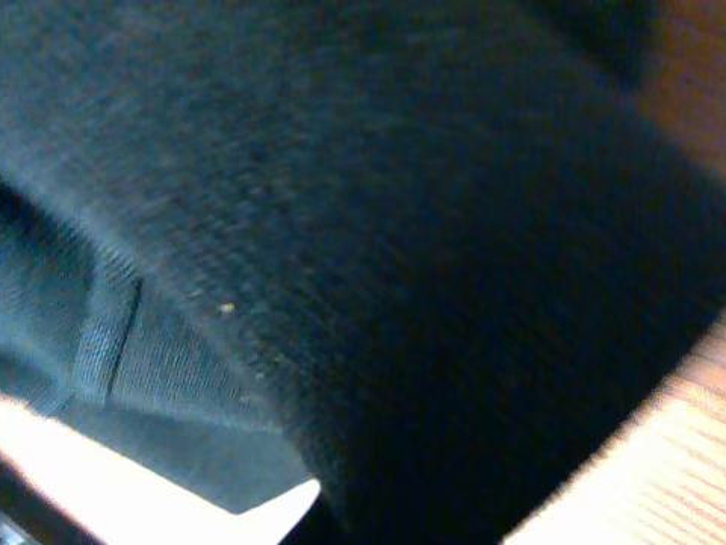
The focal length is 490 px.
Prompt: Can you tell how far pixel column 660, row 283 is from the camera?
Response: 0.076 meters.

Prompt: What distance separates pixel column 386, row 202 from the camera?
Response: 0.083 meters.

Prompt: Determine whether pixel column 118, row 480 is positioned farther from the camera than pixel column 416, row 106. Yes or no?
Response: Yes.

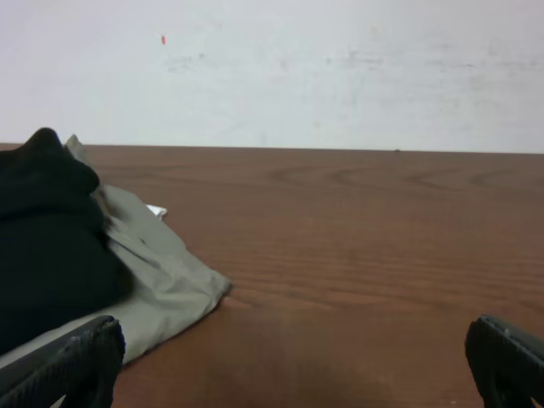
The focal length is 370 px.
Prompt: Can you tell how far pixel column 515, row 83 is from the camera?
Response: 0.532 meters.

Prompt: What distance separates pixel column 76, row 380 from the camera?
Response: 0.079 meters.

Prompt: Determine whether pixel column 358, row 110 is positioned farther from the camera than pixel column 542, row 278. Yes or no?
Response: Yes.

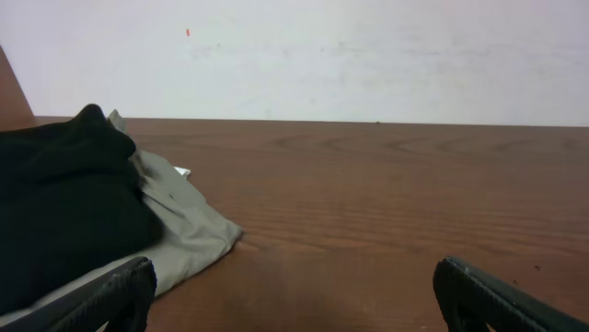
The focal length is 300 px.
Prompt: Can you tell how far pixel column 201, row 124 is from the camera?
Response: 0.605 meters.

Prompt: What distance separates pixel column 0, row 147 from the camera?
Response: 0.285 meters.

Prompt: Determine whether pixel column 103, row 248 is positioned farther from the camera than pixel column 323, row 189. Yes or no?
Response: No.

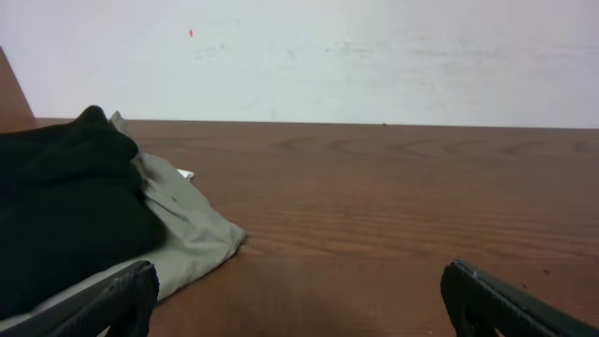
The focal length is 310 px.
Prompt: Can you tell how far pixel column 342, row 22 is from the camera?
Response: 0.526 meters.

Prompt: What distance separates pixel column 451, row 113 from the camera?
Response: 0.602 meters.

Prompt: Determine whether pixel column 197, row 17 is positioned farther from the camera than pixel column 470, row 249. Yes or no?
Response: Yes.

